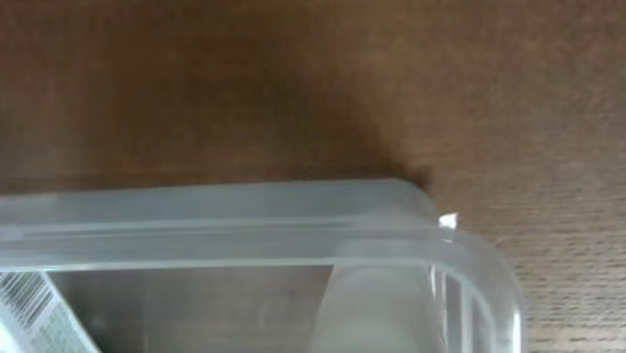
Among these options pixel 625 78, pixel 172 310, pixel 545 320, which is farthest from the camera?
pixel 172 310

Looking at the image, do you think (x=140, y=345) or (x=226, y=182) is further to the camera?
(x=140, y=345)

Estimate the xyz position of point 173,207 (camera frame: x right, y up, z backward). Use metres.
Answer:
(-0.055, -0.013, -0.212)

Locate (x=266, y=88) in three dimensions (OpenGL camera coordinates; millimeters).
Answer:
(-17, 33, -202)

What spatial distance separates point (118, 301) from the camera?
0.761 feet

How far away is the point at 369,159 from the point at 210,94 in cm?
6.6

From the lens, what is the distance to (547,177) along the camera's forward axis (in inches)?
7.59

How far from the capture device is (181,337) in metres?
0.232

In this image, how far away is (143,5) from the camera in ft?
0.662

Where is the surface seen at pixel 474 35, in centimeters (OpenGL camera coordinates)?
(5.9, 5.1, -18.6)

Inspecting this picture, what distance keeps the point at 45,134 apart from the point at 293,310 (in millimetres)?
124

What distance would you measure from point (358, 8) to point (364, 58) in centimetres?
1.7

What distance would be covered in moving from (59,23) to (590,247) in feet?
0.735

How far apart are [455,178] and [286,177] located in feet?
0.217

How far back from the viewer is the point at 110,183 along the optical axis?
21.9 centimetres

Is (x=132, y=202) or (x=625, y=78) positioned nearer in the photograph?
(x=625, y=78)

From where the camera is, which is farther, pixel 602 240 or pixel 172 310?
pixel 172 310

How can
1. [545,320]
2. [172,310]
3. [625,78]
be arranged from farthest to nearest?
[172,310]
[545,320]
[625,78]

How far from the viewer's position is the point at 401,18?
0.189 meters

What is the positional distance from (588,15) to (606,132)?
4.3cm

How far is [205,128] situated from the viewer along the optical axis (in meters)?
0.209

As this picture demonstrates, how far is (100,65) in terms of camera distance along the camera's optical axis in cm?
20.9

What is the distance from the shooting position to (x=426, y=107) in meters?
0.194
